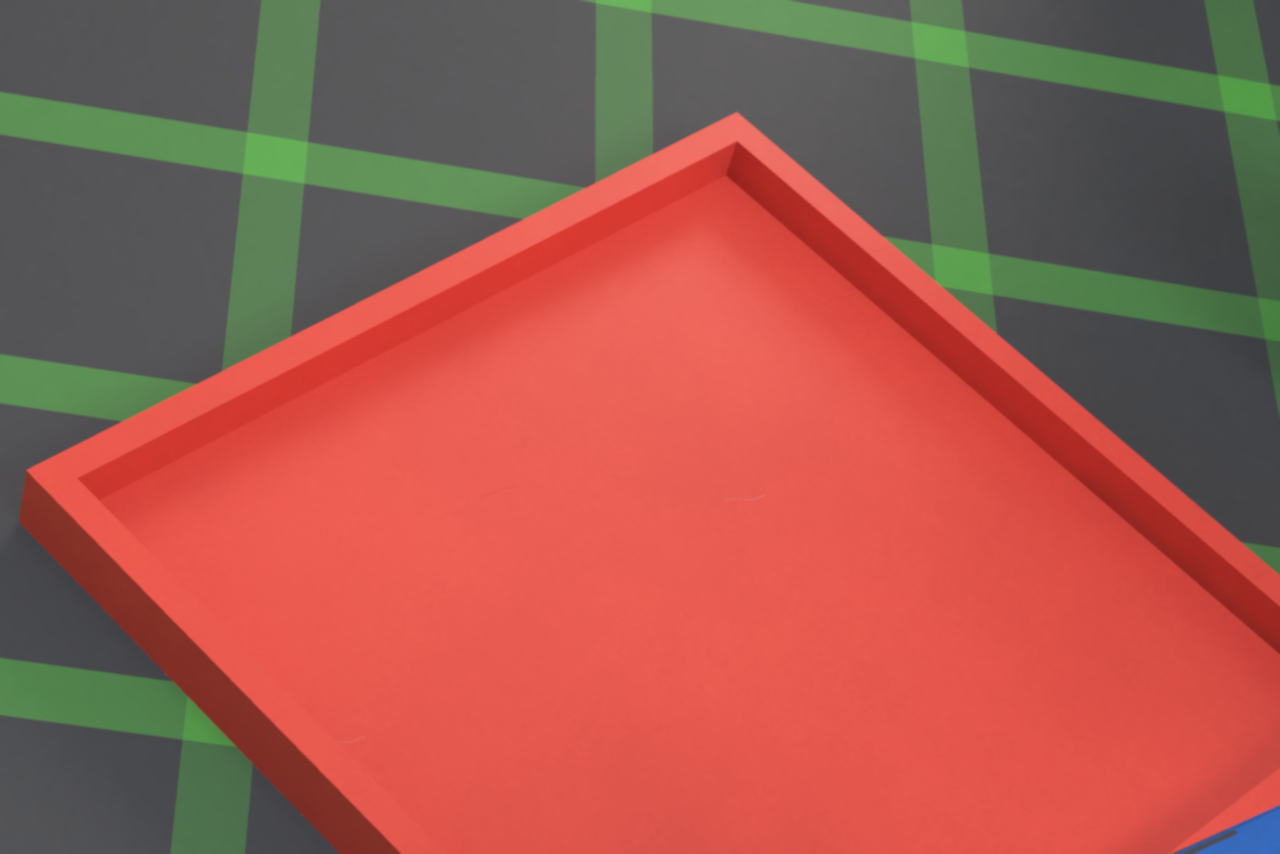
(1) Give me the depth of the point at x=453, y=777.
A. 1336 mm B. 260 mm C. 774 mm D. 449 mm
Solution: D
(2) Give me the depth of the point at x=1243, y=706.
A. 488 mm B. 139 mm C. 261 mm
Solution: A
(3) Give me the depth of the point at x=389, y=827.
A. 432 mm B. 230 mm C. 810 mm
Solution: A
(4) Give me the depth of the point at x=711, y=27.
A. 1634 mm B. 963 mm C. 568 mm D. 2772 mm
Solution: C
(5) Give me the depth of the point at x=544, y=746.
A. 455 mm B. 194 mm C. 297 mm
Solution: A
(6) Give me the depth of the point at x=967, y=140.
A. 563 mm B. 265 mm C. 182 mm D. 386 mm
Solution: A
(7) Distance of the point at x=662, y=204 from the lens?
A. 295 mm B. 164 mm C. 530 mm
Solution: C
